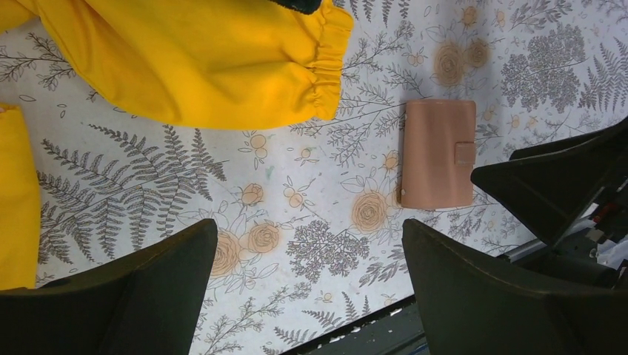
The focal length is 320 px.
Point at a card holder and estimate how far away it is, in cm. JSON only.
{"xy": [439, 131], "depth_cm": 29.8}
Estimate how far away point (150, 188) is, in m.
0.236
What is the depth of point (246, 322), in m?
0.279
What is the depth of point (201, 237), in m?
0.127
